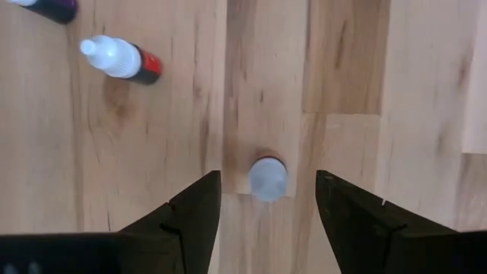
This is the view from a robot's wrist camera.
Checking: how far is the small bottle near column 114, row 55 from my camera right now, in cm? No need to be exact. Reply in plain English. The small bottle near column 114, row 55 sits 11cm from the camera.
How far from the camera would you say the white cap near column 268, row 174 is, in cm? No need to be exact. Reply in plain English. The estimated depth of the white cap near column 268, row 174 from the camera is 11cm.
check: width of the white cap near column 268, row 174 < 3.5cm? yes
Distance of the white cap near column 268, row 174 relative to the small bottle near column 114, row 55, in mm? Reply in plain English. The segment joining the small bottle near column 114, row 55 and the white cap near column 268, row 174 has a length of 84mm.
